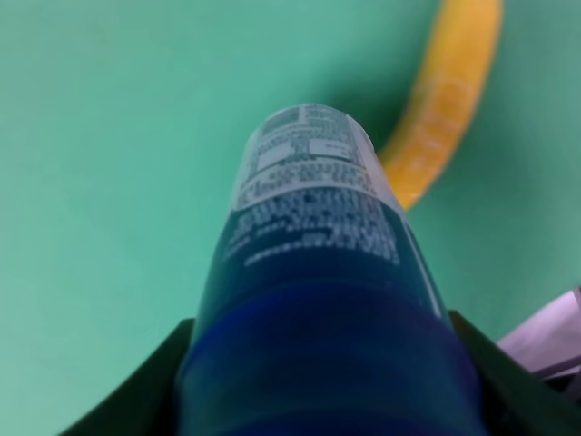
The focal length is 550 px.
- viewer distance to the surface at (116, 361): 327 millimeters.
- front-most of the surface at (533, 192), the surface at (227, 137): The surface at (227, 137).
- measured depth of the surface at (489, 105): 357 millimeters.
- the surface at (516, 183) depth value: 376 millimeters.
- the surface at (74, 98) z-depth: 290 millimeters.
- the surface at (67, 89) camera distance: 288 millimeters.
